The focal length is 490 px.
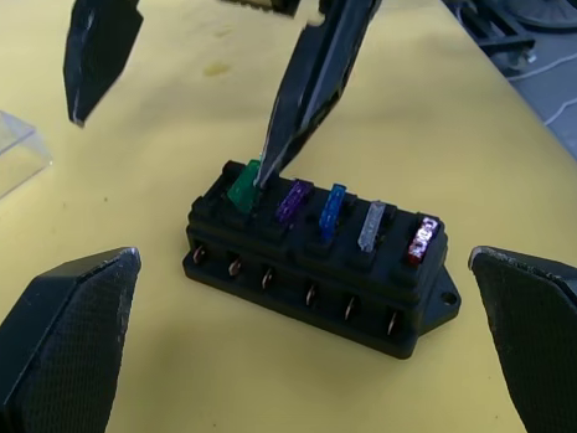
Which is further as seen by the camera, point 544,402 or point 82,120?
point 82,120

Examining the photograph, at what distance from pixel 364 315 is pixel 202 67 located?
0.685ft

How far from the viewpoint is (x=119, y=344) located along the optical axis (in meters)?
0.089

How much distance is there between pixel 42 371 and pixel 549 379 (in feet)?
0.243

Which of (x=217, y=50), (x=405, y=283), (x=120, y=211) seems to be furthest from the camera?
(x=217, y=50)

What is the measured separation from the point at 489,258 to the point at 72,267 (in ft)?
0.256

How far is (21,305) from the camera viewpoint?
0.221 feet

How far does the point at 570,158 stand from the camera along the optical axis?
236 mm

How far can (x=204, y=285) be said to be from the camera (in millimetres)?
196

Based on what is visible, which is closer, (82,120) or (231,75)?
(82,120)

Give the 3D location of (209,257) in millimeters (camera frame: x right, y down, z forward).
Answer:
(-31, 16, 189)

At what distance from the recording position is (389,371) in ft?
0.544

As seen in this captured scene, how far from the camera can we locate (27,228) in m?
0.225

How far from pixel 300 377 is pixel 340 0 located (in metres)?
0.126

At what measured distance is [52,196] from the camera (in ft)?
0.781

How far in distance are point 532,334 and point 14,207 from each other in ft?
0.765

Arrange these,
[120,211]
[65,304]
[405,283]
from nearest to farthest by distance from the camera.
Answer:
[65,304]
[405,283]
[120,211]

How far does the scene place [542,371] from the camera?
0.080 meters

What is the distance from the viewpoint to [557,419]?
0.076m

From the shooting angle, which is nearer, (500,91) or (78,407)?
(78,407)

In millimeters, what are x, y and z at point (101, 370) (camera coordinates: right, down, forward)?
(-31, 25, 78)

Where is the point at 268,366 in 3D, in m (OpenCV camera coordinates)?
(-0.007, 0.052, 0.169)

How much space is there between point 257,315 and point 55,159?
15.2cm
